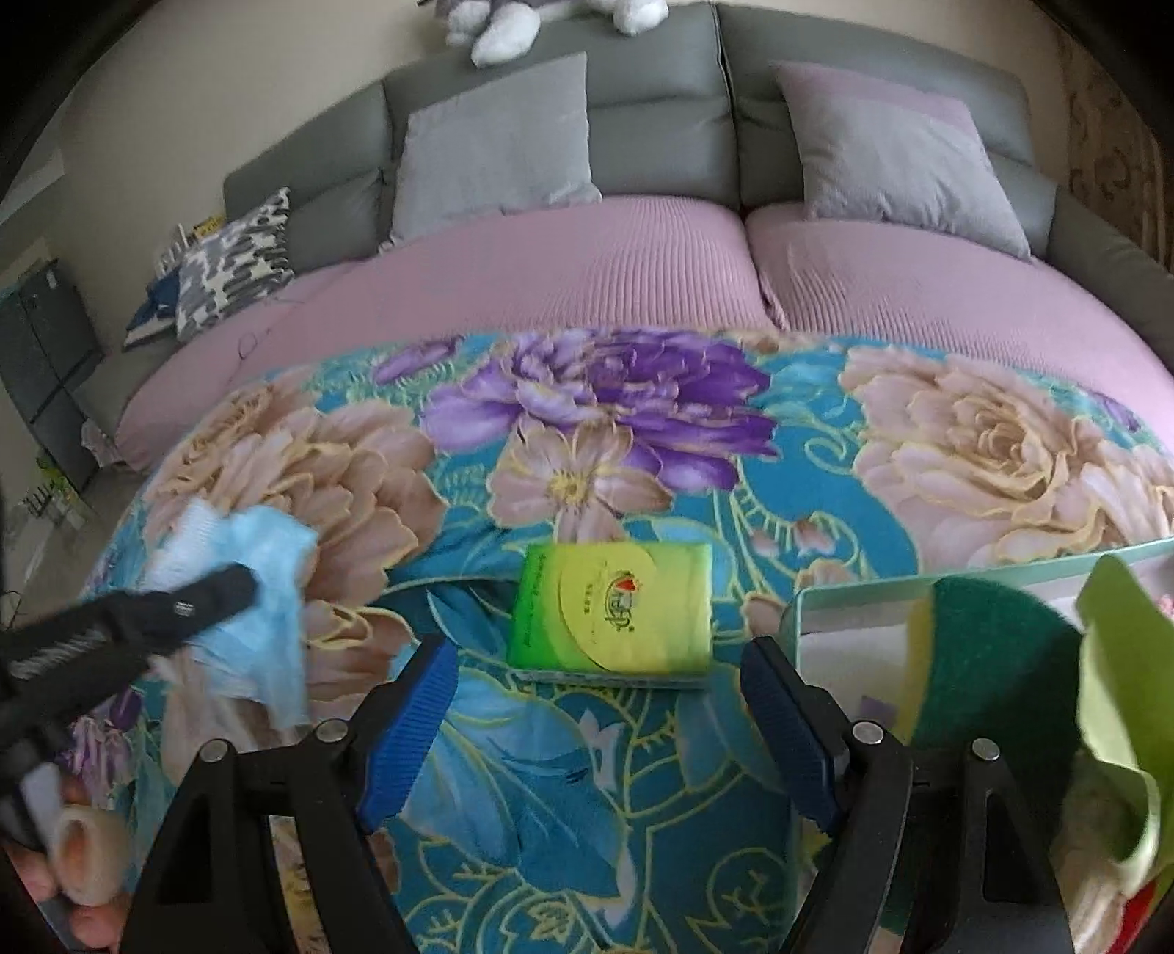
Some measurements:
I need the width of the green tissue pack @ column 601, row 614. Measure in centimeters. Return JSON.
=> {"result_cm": 6.1}
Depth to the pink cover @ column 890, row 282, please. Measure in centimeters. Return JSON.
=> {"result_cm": 32.1}
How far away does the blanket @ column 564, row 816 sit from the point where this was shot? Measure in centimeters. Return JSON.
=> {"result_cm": 11.6}
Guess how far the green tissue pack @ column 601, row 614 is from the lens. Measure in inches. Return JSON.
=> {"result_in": 5.3}
